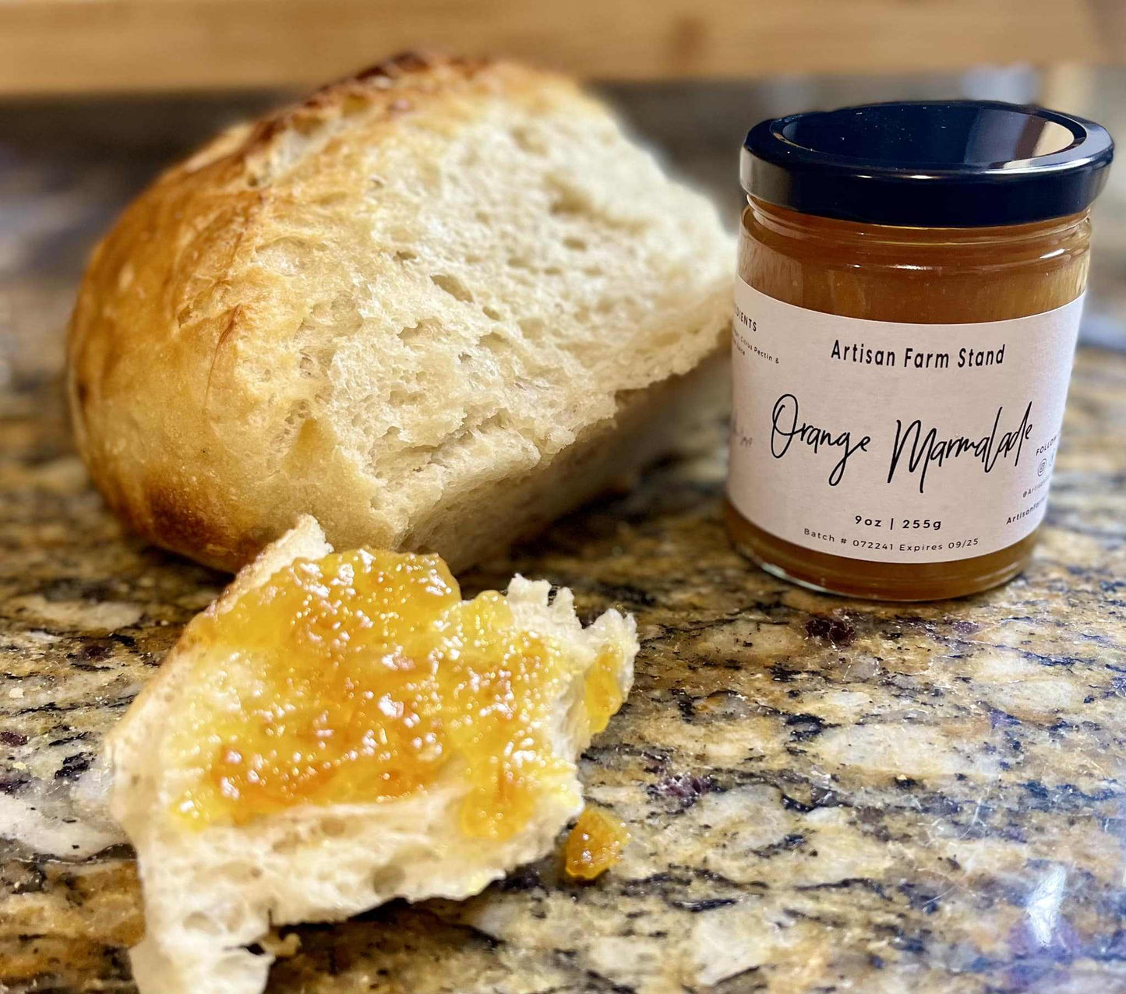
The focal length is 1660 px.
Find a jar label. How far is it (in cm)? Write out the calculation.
Location: (896, 429)
Opposite edges: (731, 429), (1059, 429)
Span in the image = 1059 - 731 = 328 px
Physical span ≈ 6.7 cm
Depth = focal length × physical span / span in the image = 1660 × 6.7 / 328 = 33.9 cm
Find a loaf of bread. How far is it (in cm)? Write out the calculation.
Location: (397, 318)
Opposite edges: (73, 399), (726, 237)
Span in the image = √((726 - 73)² + (399 - 237)²) = 673 px
Physical span ≈ 14.7 cm
Depth = focal length × physical span / span in the image = 1660 × 14.7 / 673 = 36.3 cm
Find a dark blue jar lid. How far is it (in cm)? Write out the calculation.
Location: (929, 164)
Opposite edges: (740, 164), (1108, 164)
Span in the image = 1108 - 740 = 368 px
Physical span ≈ 7.1 cm
Depth = focal length × physical span / span in the image = 1660 × 7.1 / 368 = 32.0 cm
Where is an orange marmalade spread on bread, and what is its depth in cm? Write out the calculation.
Location: (376, 695)
Opposite edges: (194, 695), (619, 695)
Span in the image = 619 - 194 = 425 px
Physical span ≈ 7.6 cm
Depth = focal length × physical span / span in the image = 1660 × 7.6 / 425 = 29.7 cm
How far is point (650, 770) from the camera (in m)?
0.317
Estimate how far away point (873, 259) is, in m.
0.320
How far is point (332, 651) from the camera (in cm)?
29.8
